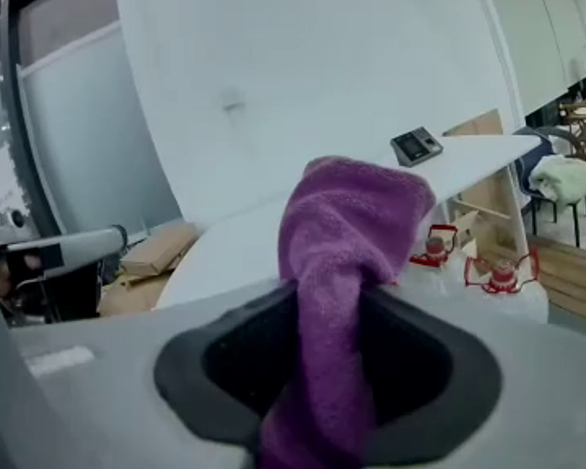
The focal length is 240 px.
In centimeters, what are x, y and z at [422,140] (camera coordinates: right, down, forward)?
(47.8, -32.7, 78.2)

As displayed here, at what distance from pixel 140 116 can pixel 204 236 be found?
32.09 inches

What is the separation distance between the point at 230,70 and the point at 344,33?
24.40 inches

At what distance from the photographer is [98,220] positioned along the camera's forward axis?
1353 millimetres

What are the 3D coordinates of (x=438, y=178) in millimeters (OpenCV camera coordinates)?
(411, -142, 610)

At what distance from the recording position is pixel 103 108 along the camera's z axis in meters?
1.12

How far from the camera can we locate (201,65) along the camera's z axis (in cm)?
89.7

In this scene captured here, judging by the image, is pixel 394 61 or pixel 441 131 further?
pixel 441 131

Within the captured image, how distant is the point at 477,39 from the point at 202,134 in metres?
1.94

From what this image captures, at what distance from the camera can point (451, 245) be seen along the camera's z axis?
2.591 ft

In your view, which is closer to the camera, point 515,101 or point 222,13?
point 222,13

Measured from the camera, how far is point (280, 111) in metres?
1.03

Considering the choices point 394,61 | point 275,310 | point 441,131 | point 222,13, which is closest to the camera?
point 275,310

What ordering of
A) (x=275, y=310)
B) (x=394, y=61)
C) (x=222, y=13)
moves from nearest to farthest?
(x=275, y=310)
(x=222, y=13)
(x=394, y=61)

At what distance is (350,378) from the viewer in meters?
0.11

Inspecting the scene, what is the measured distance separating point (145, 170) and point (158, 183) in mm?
105

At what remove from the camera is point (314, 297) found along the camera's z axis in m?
0.10

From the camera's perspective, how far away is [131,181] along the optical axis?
129.9cm

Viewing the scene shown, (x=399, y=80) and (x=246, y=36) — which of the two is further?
(x=399, y=80)

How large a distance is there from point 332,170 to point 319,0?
1351 millimetres

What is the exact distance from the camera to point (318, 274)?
10.5cm

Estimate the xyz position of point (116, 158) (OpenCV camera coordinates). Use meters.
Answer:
(-1.028, -0.370, 1.238)

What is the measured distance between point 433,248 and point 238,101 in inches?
39.28
